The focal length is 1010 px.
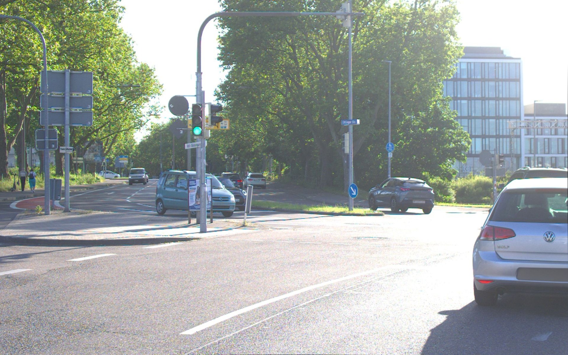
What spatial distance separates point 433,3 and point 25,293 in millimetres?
55430

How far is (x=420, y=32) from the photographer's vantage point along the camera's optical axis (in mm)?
65442

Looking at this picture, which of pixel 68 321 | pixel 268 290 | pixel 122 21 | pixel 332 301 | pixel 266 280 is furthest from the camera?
pixel 122 21

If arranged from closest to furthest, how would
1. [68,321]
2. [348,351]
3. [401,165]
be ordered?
[348,351] → [68,321] → [401,165]

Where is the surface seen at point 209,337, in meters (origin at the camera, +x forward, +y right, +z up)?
(8.97, -0.64, -1.44)

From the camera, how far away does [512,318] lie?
10.5 metres

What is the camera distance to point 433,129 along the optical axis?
7050cm

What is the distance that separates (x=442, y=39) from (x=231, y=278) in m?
55.0

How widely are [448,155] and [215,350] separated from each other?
203 feet

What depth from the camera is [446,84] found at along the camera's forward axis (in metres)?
68.2

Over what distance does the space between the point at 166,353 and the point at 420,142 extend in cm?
6138

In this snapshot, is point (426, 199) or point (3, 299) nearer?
point (3, 299)

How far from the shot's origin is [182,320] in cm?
986

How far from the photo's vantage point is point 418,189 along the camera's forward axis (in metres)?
45.9

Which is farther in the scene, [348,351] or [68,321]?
[68,321]

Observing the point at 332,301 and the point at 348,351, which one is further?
the point at 332,301

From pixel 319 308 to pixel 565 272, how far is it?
260 cm

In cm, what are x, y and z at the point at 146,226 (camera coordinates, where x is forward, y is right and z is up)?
(2587, -345, -134)

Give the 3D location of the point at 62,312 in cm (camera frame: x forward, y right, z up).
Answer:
(1066, -231, -145)

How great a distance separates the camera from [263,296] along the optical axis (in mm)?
11970

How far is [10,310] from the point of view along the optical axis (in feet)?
35.4

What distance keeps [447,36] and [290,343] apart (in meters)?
58.4

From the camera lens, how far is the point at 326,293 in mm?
12204
